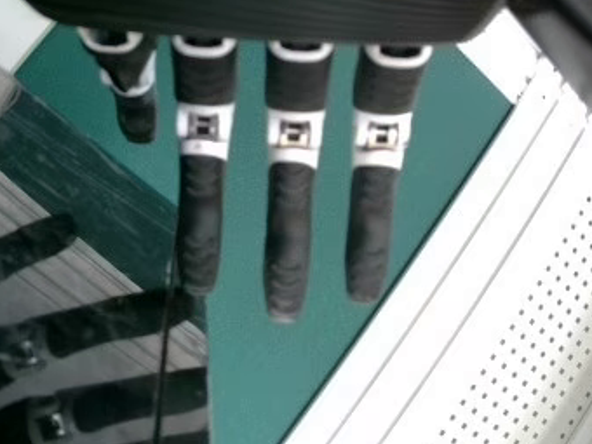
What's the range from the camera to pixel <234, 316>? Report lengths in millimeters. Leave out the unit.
689
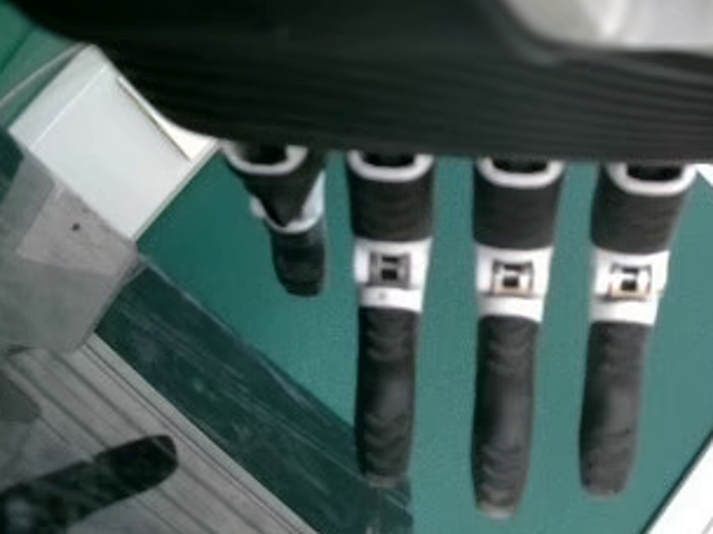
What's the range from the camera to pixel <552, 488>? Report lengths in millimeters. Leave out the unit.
670
